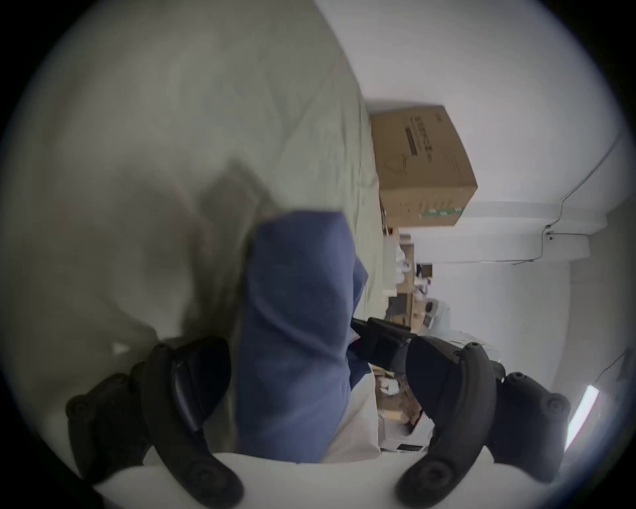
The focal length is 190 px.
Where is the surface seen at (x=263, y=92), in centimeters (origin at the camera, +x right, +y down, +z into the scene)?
(-4.1, -12.3, 10.4)

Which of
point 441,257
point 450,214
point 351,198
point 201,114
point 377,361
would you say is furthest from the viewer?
point 441,257

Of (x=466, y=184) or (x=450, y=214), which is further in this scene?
(x=450, y=214)

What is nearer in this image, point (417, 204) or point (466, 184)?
point (466, 184)

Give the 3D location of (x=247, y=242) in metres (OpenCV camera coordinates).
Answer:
(-0.041, -0.008, 0.103)

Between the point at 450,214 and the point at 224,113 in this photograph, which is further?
the point at 450,214

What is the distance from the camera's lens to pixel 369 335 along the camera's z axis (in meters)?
0.197

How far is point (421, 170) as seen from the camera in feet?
2.454

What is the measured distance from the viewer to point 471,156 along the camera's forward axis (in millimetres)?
1034

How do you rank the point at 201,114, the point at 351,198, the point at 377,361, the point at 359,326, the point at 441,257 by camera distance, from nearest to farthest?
the point at 201,114 < the point at 377,361 < the point at 359,326 < the point at 351,198 < the point at 441,257

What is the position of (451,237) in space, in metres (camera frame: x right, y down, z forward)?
(2.205, -0.296, 2.614)

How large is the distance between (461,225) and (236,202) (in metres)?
3.029

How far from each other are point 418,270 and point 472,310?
1.289 m

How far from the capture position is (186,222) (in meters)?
0.067

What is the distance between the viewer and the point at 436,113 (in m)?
0.752

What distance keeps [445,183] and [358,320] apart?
2.663 feet

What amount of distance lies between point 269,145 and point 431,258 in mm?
3203

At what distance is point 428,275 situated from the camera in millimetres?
2653

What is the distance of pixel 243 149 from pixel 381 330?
0.213 metres

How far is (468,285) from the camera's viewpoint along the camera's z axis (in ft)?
8.008

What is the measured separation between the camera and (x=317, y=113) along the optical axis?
191 mm

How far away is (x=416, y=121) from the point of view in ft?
2.610

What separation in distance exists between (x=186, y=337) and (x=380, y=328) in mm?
191
